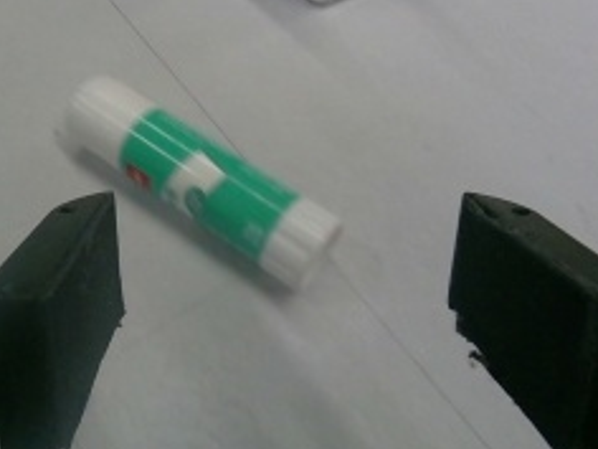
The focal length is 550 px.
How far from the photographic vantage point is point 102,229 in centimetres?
8.6

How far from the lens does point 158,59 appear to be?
0.219 m

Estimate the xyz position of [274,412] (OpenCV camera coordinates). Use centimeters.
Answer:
(-0.7, 5.2, 15.6)

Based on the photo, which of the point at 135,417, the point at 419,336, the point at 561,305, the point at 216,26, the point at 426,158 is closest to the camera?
the point at 561,305

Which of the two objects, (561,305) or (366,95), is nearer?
(561,305)

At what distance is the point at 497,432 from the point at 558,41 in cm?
17.4

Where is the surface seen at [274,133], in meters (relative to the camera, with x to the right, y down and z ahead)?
(-0.009, -0.034, 0.207)

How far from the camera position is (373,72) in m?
0.229

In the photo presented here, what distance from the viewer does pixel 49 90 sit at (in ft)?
0.669

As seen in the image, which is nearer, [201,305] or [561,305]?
[561,305]

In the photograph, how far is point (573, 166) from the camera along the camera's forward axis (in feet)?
0.709

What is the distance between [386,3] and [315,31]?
39mm

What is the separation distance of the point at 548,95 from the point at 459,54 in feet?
0.127

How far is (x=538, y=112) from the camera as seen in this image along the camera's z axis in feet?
0.748

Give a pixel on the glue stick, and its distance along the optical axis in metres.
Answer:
(201, 178), 0.162 metres

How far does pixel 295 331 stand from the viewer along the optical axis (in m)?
0.169

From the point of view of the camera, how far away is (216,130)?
0.204 m

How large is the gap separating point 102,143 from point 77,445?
3.54 inches
